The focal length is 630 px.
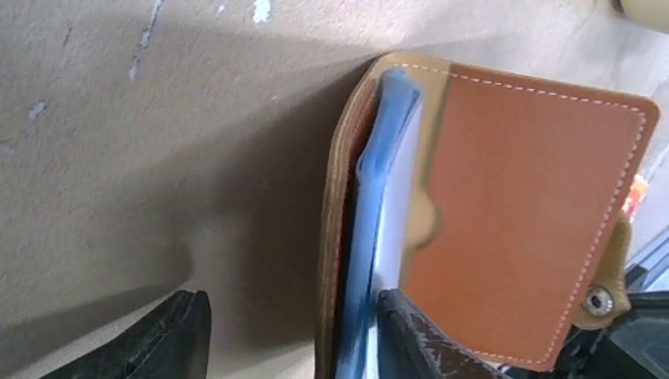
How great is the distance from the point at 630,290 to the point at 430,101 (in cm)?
43.8

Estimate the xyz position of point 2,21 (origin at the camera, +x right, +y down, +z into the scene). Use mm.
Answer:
(-54, -27, 101)

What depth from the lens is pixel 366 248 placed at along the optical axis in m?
0.144

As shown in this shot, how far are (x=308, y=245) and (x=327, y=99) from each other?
0.046 meters

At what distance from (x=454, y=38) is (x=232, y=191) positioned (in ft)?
0.300

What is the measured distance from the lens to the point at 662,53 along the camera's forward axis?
1.202 feet

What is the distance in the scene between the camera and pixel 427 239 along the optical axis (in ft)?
0.639

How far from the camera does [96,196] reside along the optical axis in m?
0.128

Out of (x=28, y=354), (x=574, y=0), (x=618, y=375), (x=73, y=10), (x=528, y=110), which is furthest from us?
(x=618, y=375)

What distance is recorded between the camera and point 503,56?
229 millimetres

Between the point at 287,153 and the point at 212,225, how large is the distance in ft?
0.090

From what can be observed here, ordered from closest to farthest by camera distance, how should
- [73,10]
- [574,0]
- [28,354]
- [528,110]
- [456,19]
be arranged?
[73,10]
[28,354]
[528,110]
[456,19]
[574,0]

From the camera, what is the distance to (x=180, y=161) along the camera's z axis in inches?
5.52

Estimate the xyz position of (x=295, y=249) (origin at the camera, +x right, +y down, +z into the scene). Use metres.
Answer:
(-0.012, 0.018, 0.186)

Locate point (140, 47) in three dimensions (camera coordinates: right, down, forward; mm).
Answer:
(-38, -28, 121)

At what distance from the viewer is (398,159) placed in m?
0.149

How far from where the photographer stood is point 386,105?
0.490 feet

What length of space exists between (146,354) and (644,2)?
0.254 m

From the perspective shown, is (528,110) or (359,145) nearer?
(359,145)

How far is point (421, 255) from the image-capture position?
197 millimetres

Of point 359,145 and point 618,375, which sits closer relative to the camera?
point 359,145

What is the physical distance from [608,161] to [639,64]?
0.665ft

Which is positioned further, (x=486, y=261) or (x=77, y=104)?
(x=486, y=261)
